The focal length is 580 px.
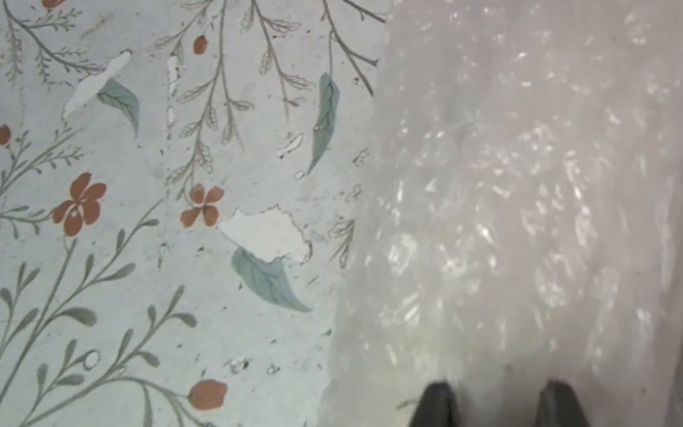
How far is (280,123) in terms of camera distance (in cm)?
21.5

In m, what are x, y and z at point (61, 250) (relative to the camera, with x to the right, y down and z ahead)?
(-0.088, 0.008, 0.232)

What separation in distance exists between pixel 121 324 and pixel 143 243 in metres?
0.02

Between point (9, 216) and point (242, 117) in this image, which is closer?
point (242, 117)

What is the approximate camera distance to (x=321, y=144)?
0.21m

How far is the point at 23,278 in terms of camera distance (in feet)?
0.77

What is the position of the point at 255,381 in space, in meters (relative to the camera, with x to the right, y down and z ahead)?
(-0.021, 0.042, 0.190)

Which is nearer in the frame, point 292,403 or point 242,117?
point 292,403

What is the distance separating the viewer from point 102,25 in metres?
0.26

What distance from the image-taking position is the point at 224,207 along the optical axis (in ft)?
0.70

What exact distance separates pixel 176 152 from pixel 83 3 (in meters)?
0.09

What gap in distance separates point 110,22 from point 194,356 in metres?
0.14

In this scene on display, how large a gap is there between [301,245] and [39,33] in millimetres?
156

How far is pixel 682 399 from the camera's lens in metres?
0.14

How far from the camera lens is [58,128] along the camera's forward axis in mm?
251

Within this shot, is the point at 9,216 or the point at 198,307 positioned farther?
the point at 9,216

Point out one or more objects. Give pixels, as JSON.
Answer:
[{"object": "long whitish ridge", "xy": [538, 83]}]

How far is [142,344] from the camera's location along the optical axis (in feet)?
0.68
